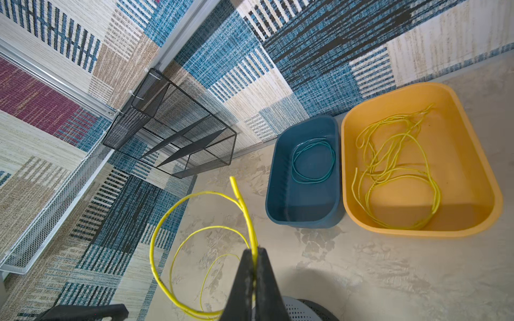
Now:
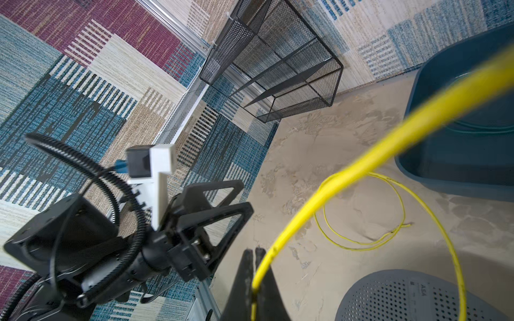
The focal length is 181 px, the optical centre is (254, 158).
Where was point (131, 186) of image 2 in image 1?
moved
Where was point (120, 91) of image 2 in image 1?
out of view
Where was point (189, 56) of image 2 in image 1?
[91, 120]
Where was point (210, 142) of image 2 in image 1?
[119, 207]
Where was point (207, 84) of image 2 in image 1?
[112, 149]
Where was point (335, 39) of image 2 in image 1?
[227, 114]
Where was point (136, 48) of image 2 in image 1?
[15, 115]
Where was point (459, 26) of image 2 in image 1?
[295, 113]
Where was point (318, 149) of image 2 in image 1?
[227, 200]
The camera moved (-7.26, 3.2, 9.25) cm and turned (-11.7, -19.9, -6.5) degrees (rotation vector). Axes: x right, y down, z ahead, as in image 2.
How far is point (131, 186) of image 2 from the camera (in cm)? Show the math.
Match in image 1: it moved, so can't triangulate
Estimated depth: about 20.1 cm
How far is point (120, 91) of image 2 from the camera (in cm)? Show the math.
Match in image 1: out of view, so can't triangulate
Estimated depth: about 59.8 cm
